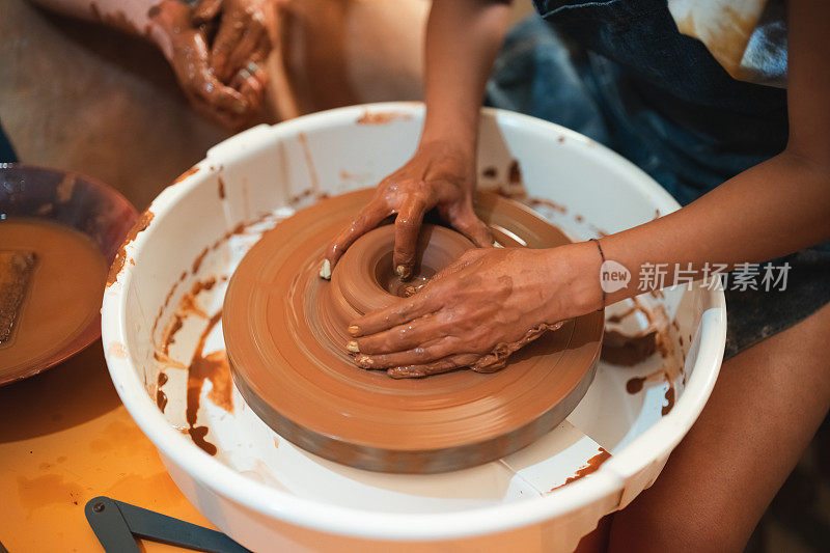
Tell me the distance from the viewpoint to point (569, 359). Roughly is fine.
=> 726 millimetres
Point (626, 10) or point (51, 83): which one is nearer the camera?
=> Point (626, 10)
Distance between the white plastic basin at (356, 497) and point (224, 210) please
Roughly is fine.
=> 330 millimetres
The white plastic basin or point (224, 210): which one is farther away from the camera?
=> Point (224, 210)
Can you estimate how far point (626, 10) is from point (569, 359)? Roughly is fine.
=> 293 millimetres
